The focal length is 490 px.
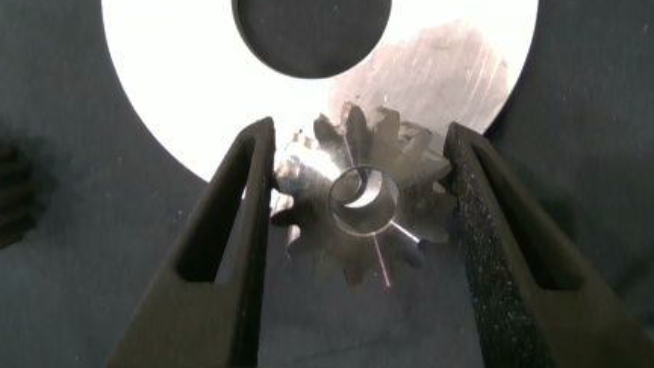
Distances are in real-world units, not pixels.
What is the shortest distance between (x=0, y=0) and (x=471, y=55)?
160 mm

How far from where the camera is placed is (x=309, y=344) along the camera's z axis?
0.182 meters

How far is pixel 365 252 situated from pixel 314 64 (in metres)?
0.073

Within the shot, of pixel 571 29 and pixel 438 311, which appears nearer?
pixel 571 29

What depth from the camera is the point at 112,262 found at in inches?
7.12

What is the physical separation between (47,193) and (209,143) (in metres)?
0.067

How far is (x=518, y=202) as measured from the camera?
3.77 inches

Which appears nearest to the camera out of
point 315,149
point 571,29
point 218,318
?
point 218,318

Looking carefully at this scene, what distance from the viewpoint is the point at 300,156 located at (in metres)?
0.109

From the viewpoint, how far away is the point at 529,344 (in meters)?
0.076

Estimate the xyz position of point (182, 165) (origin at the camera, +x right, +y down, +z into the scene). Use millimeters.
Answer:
(-51, -6, 171)

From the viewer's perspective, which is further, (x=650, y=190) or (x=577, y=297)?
(x=650, y=190)

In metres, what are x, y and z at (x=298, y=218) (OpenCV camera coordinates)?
(-0.006, 0.008, 0.111)

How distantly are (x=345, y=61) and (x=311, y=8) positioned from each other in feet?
0.067

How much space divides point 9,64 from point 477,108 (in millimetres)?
161

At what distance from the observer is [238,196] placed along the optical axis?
0.098 metres

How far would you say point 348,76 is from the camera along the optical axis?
152 mm

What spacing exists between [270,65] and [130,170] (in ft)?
0.205

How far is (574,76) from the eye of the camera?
0.510 ft

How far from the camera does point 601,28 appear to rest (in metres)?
0.152

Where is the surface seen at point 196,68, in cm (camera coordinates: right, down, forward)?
(-4.3, -3.7, 15.6)

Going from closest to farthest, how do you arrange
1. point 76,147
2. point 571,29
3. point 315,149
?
1. point 315,149
2. point 571,29
3. point 76,147

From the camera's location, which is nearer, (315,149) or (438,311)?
(315,149)
